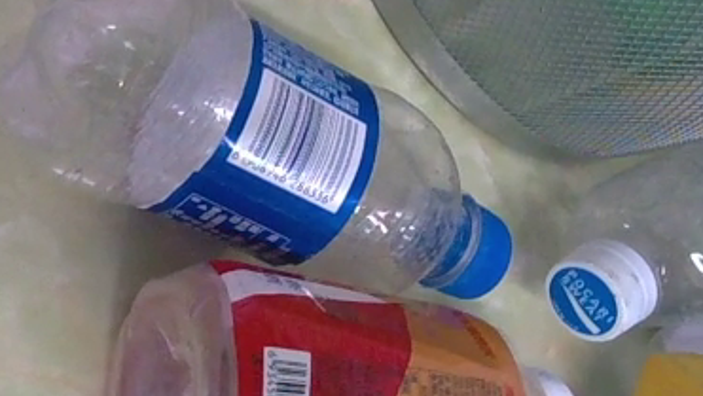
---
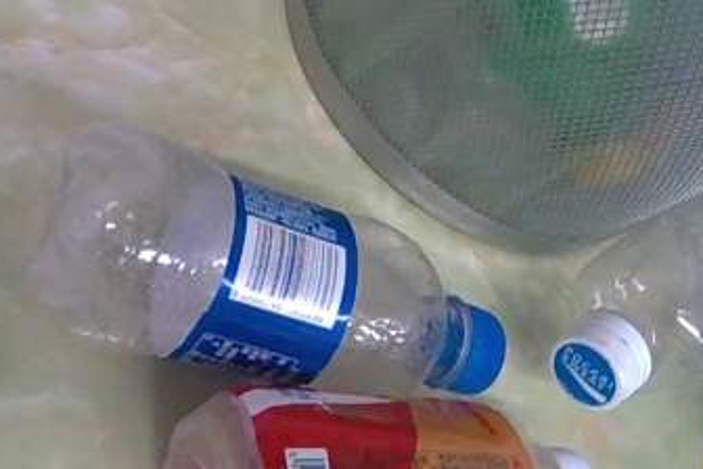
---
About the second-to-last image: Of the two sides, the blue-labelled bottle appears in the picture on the left.
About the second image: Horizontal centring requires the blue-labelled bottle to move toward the right.
